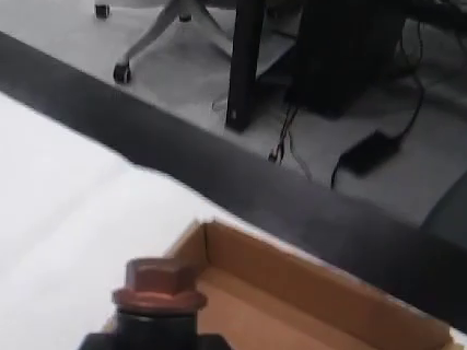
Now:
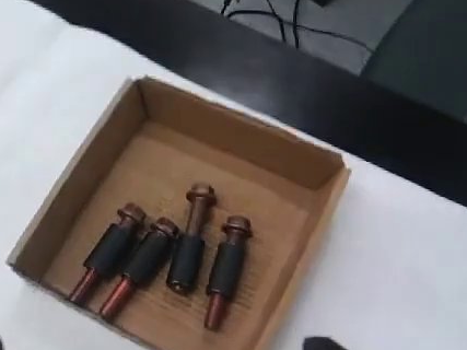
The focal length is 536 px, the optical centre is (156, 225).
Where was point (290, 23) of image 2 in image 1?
[327, 189]
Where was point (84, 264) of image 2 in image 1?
out of view
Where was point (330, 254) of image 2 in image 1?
out of view
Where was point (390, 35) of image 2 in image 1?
[442, 206]
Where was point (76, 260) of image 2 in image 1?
out of view
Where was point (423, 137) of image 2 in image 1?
out of view
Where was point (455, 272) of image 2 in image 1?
out of view
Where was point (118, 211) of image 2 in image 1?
out of view
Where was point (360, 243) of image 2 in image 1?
out of view
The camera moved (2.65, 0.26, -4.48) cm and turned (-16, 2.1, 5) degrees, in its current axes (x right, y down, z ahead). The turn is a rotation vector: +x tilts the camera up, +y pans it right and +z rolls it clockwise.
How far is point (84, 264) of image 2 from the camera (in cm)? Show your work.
Match in image 1: out of view, so can't triangulate
Estimated depth ≈ 34.1 cm
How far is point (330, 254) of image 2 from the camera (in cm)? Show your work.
Match in image 1: out of view, so can't triangulate
Estimated depth ≈ 35.3 cm
